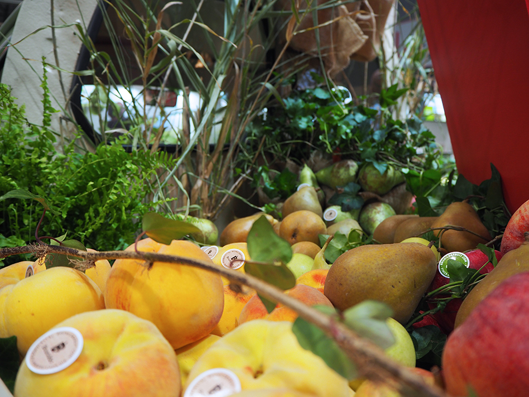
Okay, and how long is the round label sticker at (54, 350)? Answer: About 1.1in
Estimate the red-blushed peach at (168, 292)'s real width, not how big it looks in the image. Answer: About 2.6in
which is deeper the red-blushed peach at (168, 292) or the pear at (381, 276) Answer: The pear
